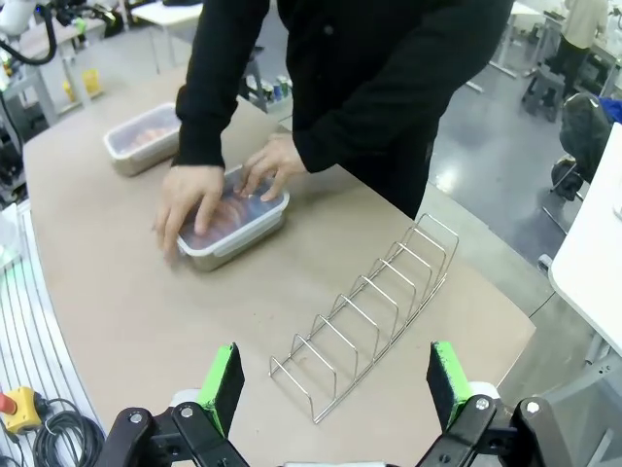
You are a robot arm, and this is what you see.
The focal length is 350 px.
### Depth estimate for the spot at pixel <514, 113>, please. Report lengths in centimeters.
270.5

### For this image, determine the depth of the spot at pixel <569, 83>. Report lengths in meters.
2.560

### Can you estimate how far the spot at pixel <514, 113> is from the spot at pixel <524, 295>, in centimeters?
200.5

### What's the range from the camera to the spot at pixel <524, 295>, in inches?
61.1

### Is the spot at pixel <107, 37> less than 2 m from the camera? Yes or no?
No.

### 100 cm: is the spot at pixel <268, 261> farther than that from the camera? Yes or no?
No.

